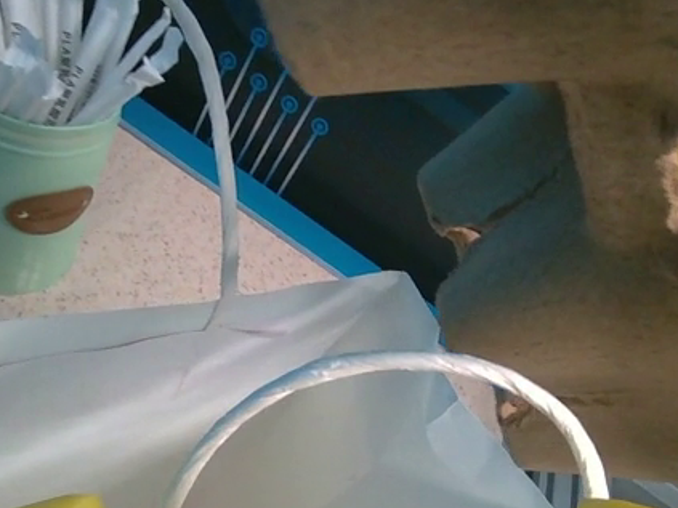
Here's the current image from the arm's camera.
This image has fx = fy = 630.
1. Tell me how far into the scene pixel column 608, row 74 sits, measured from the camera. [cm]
Approx. 6.7 centimetres.
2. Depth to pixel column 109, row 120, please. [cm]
Approx. 38.3 centimetres.
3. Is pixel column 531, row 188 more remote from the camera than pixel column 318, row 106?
No.
